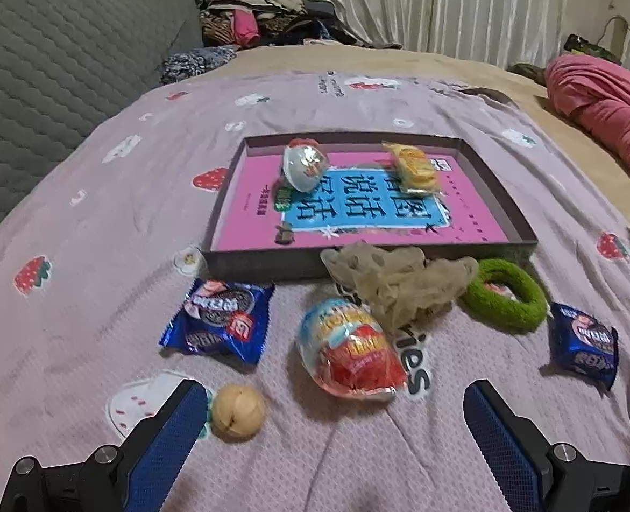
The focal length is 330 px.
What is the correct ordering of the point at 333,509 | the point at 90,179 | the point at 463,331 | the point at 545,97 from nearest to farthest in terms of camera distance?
1. the point at 333,509
2. the point at 463,331
3. the point at 90,179
4. the point at 545,97

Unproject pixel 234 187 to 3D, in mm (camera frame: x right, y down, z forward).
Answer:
(-94, -82, 378)

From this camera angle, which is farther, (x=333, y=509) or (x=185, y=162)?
(x=185, y=162)

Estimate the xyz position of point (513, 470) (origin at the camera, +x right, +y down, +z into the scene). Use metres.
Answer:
(0.053, 0.056, 0.063)

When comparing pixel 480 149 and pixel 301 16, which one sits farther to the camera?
pixel 301 16

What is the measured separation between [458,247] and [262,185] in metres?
0.234

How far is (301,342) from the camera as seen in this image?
196mm

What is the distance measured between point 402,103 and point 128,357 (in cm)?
59.5

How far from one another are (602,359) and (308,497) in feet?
0.729

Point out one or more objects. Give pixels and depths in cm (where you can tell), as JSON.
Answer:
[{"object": "crumpled beige mesh scrunchie", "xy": [398, 280]}, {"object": "pink printed floor", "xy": [258, 264], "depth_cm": 26.9}, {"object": "yellow wrapped cake", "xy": [412, 167], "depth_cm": 35.3}, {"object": "fuzzy green hair ring", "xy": [504, 294]}, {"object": "blue foil biscuit packet", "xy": [219, 320], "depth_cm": 22.1}, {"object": "small tan ball", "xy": [238, 412], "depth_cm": 16.9}]

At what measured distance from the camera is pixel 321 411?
0.618 feet

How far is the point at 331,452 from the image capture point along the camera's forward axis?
167 mm

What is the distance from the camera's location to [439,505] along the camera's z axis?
0.435ft

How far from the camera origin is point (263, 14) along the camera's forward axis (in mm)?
1470

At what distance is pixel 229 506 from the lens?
0.140 metres

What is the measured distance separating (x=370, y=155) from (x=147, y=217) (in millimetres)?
293

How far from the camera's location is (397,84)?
715 millimetres

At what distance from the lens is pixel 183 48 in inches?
45.46
